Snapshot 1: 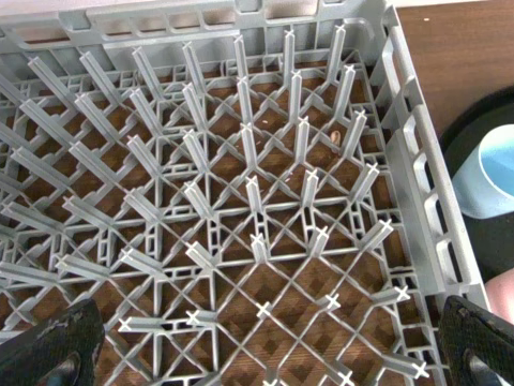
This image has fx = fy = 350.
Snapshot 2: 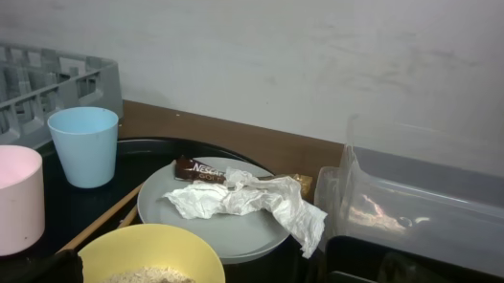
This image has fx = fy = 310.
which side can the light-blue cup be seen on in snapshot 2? Left
